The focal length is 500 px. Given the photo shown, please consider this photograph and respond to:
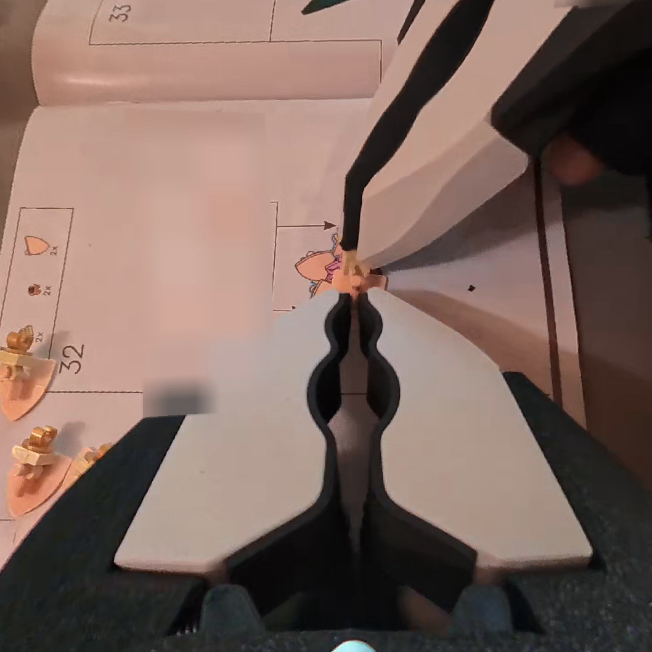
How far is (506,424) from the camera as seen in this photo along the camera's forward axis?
82 millimetres

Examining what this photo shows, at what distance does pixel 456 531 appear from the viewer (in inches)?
2.60

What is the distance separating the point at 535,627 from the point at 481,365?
4.9 cm

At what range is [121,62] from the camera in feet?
0.59

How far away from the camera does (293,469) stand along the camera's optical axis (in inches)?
3.03

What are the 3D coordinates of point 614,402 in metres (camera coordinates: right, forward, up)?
(0.080, 0.133, -0.021)

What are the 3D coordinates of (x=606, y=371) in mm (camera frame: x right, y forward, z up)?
(80, 135, -13)

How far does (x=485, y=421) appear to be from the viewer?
8.3cm

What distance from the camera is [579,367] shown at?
137 millimetres

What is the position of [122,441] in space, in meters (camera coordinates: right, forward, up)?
(-0.033, 0.084, -0.019)

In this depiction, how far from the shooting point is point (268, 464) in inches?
3.08

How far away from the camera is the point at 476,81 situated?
100 millimetres

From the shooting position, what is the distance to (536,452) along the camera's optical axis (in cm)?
7.7
